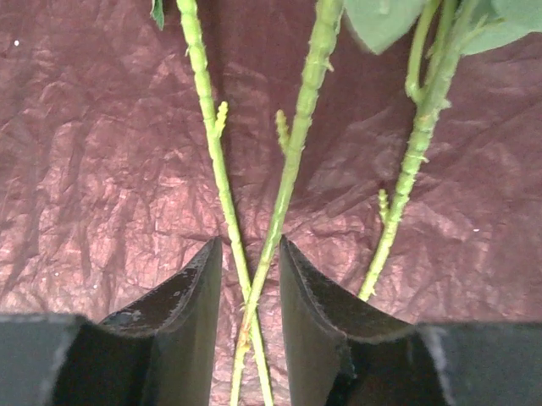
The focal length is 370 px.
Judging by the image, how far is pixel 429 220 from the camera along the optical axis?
0.524ft

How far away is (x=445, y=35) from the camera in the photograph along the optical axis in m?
0.120

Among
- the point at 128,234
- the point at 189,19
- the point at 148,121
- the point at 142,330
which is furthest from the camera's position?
the point at 128,234

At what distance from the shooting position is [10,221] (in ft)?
0.583

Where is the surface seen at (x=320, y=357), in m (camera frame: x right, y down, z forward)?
(0.009, 0.027, 0.064)

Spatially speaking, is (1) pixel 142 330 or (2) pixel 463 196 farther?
(2) pixel 463 196

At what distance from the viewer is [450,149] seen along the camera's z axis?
0.477 feet

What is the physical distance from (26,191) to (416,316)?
200 mm

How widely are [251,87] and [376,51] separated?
0.047m

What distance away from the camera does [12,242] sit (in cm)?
18.4

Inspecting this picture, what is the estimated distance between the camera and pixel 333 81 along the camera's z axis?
13.7 centimetres

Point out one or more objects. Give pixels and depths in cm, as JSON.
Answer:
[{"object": "crinkled red paper", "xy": [19, 169], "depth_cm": 16.4}]

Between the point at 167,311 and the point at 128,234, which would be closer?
the point at 167,311

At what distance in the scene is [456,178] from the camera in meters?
0.150

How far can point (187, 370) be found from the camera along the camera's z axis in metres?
0.072

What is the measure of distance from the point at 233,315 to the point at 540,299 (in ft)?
0.483

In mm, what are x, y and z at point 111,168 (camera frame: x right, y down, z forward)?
(-72, -15, 160)

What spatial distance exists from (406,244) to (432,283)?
25 millimetres
